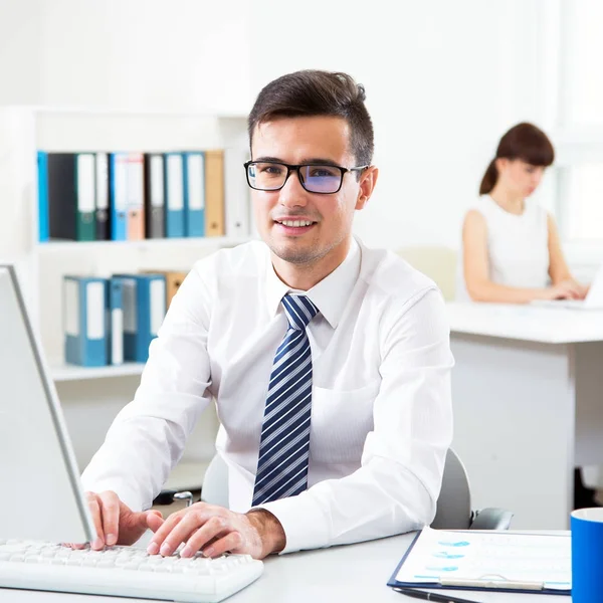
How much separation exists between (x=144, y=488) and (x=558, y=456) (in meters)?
1.74

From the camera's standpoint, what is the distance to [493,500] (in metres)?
3.19

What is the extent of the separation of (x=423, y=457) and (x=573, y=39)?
394cm

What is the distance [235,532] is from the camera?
1.21m

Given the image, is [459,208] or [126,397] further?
[459,208]

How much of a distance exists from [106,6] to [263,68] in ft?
2.69

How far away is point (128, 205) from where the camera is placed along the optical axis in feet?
12.0

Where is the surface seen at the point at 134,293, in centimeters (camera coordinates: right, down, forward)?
(-59, -3, 370)

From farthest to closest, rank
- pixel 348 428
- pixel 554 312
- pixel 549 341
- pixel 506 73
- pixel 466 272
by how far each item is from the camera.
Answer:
pixel 506 73
pixel 466 272
pixel 554 312
pixel 549 341
pixel 348 428

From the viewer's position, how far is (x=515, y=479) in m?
3.13

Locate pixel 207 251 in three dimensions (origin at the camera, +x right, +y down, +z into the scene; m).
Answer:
(-0.37, -0.20, 4.14)

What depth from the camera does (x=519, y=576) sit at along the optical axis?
1147mm

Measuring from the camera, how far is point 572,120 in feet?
16.3

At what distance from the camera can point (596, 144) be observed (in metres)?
4.79

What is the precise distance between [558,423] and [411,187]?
2217 millimetres

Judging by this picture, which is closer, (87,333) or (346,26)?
(87,333)

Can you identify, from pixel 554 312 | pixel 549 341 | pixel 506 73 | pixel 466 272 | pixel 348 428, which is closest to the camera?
pixel 348 428

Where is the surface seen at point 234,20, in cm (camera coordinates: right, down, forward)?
(-27, -112, 420)

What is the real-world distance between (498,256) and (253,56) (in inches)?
52.0

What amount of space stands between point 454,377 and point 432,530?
78.1 inches

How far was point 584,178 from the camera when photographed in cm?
493

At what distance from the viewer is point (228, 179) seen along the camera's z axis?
3889 mm

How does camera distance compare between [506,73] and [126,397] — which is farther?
[506,73]
